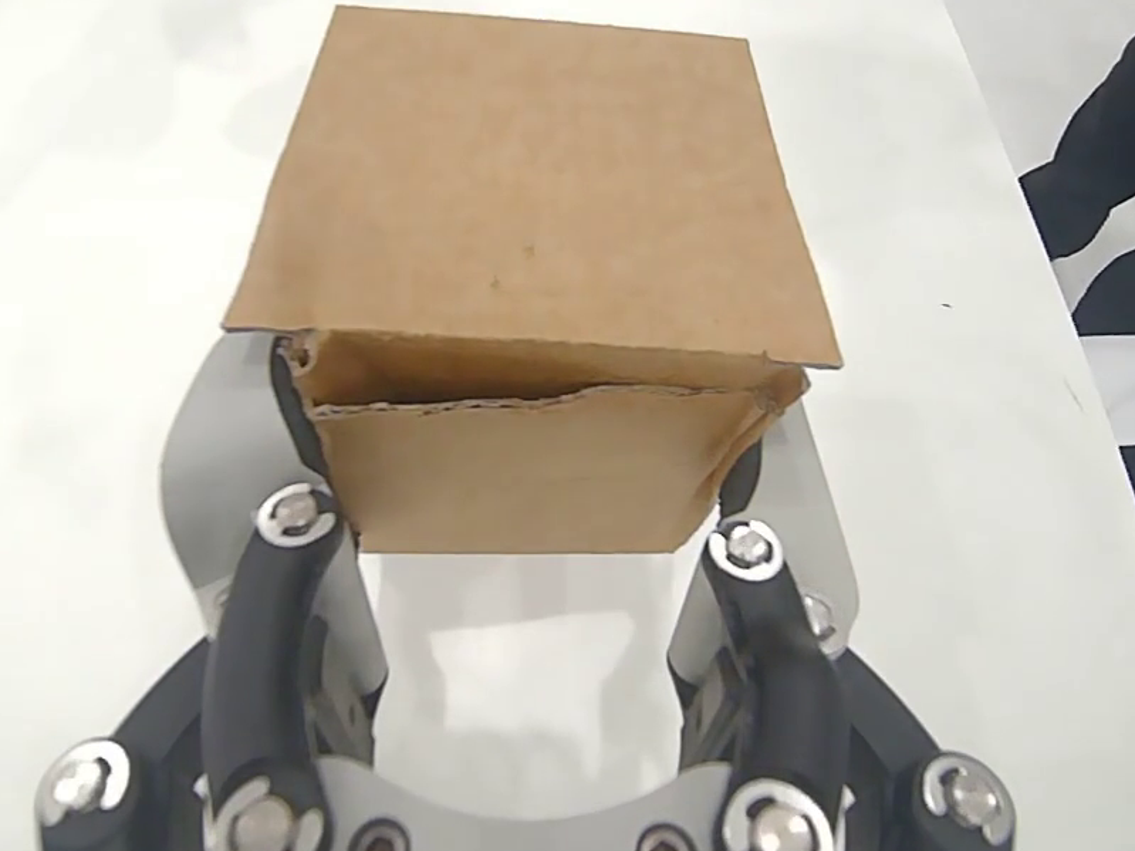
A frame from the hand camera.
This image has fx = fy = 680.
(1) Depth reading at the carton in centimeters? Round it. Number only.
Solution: 9
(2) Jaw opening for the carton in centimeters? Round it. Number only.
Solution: 8
